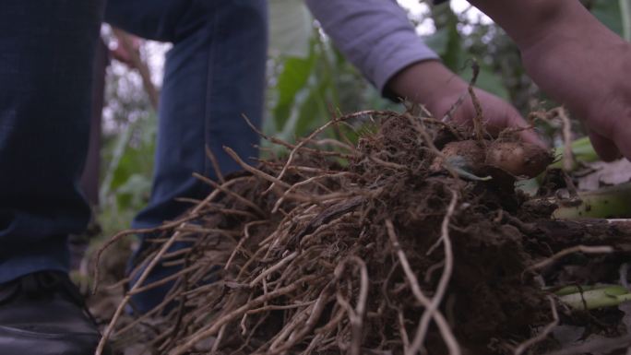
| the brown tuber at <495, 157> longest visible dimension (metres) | 0.110 |
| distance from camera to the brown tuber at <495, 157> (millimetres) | 807 |
